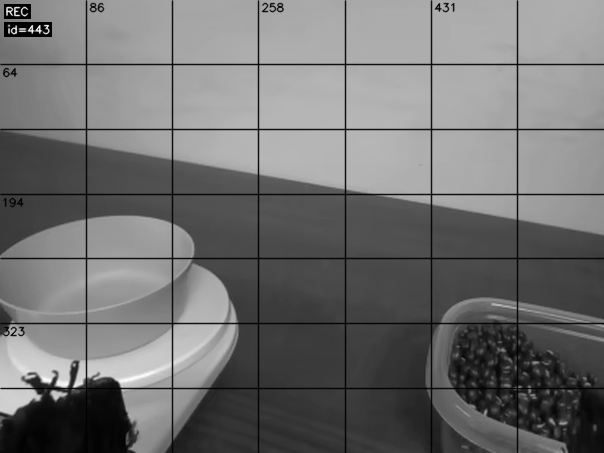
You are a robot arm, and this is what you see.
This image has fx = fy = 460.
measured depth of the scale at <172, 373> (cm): 30.1
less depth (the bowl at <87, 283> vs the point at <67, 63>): bowl at <87, 283>
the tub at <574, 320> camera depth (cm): 27.9
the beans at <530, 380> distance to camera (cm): 25.4
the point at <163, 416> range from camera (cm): 28.3
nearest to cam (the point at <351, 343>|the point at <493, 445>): point at <493, 445>
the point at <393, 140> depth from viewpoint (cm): 59.5
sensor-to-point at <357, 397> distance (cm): 32.1
